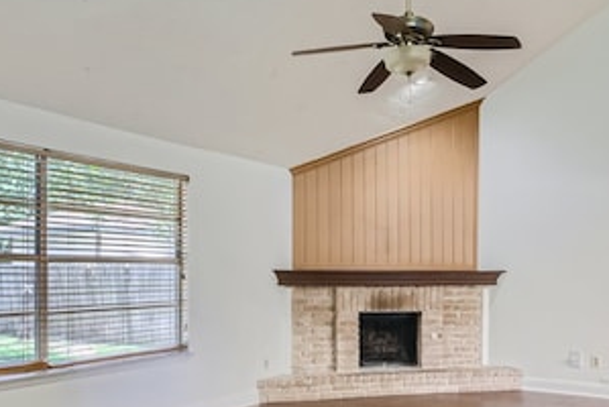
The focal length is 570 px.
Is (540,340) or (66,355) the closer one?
(66,355)

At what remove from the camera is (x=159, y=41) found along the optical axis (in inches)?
139

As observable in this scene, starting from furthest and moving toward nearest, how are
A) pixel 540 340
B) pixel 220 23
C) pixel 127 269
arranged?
pixel 540 340, pixel 127 269, pixel 220 23

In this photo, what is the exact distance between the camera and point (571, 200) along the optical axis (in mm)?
5481

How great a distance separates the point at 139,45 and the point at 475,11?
2.33 m

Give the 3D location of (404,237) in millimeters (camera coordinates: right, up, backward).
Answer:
(1098, -384, -6084)

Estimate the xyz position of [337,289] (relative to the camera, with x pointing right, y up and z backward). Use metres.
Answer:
(0.35, -0.90, -5.73)

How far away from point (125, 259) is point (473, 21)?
3129 mm

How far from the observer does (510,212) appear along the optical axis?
586 centimetres

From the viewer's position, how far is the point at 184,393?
4671mm

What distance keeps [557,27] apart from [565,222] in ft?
6.01

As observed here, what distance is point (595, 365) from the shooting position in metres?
5.13

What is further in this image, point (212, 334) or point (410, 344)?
point (410, 344)

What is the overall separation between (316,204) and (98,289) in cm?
248

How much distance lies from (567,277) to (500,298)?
0.73m

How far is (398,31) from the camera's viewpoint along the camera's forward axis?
8.47ft

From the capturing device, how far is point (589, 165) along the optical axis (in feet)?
17.7

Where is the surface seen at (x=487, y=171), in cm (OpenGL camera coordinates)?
(199, 32, -605)

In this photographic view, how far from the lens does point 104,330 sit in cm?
423

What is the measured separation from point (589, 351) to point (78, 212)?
465cm

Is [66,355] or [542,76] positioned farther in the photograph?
[542,76]

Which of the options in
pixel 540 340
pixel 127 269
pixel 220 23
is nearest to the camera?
pixel 220 23

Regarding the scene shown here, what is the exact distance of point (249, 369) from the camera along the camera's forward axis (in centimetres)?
528
